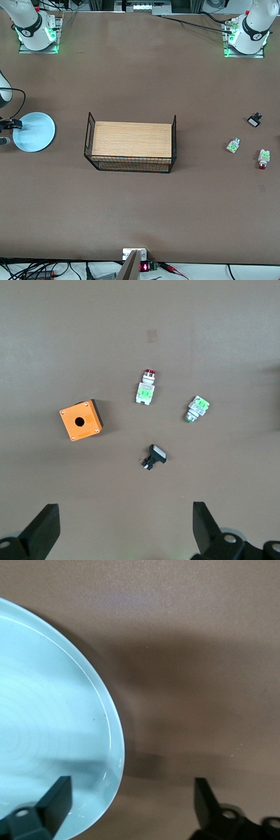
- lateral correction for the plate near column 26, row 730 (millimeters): left 78
